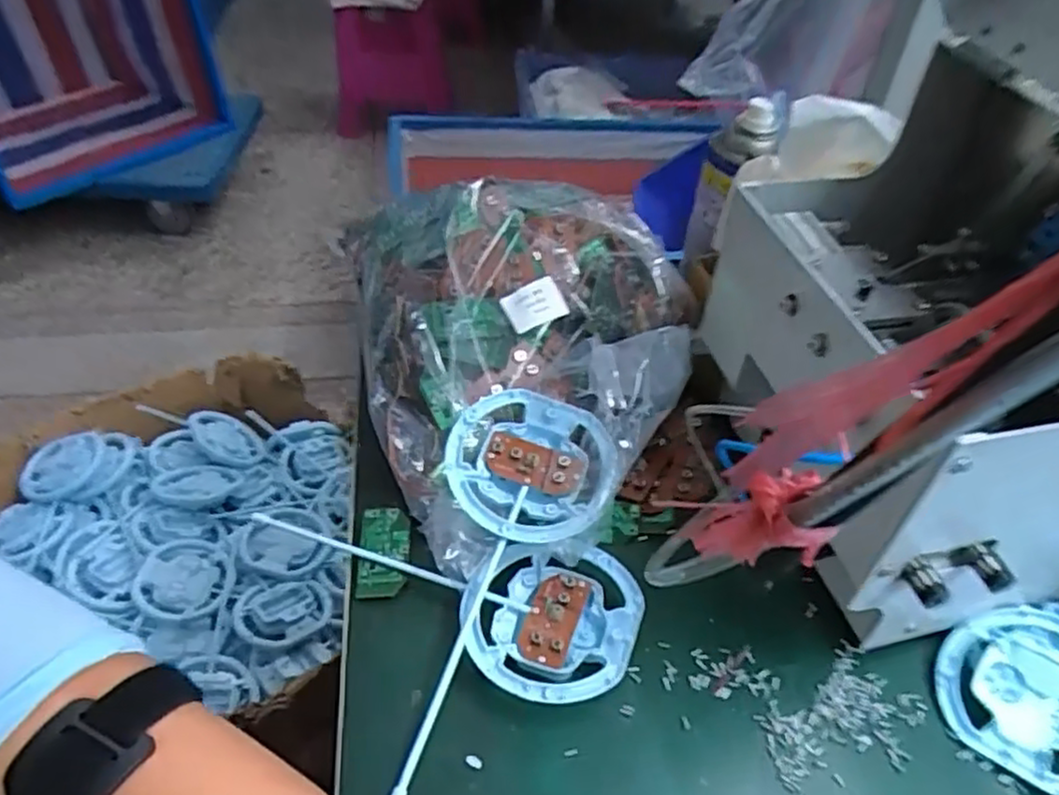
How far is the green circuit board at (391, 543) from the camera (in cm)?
45.5
